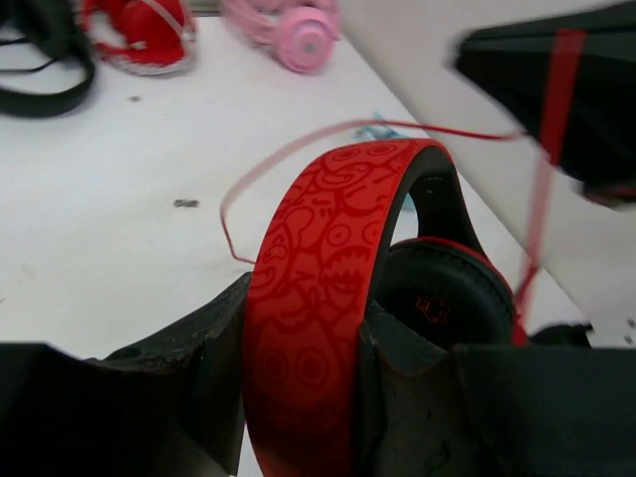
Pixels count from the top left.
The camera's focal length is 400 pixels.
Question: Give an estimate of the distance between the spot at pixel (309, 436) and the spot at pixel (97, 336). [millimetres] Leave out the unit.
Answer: 333

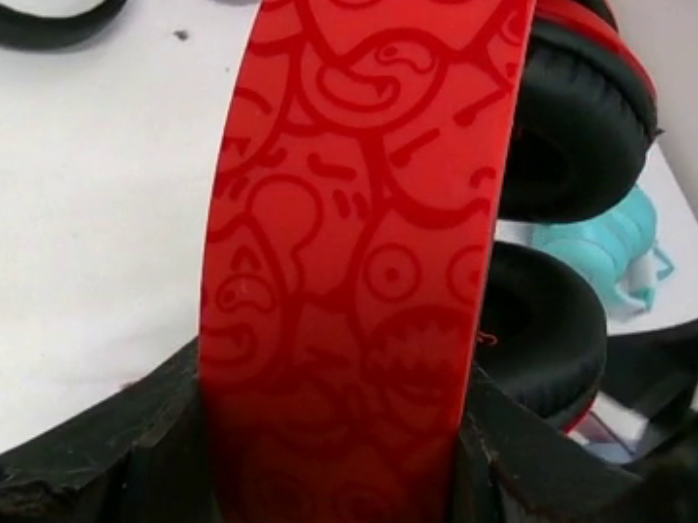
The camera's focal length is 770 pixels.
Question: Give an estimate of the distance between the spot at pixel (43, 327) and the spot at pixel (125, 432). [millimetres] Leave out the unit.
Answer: 404

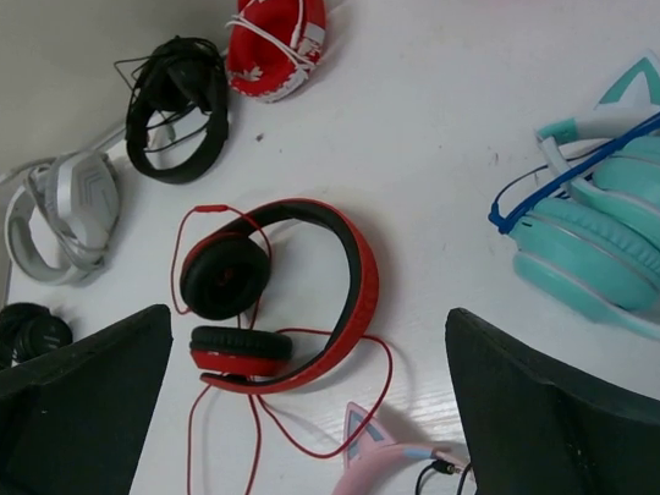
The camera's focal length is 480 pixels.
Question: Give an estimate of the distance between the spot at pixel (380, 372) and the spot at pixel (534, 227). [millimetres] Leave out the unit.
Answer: 174

